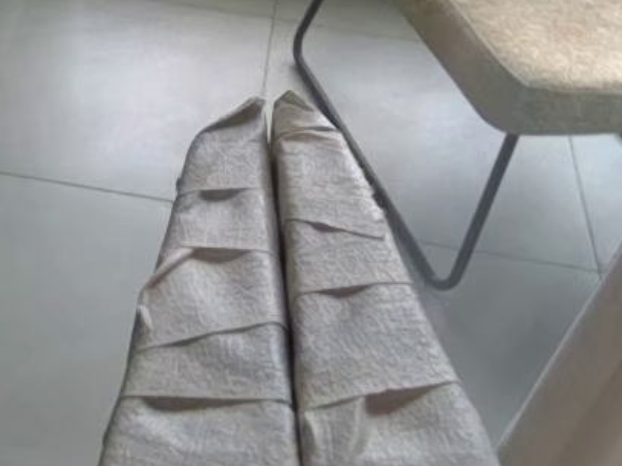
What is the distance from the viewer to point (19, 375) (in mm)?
1323

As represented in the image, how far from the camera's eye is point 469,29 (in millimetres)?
1341

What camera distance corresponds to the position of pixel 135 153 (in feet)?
5.342

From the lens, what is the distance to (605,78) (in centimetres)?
132.2

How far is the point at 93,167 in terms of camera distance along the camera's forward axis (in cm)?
158.8

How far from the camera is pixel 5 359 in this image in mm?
1332
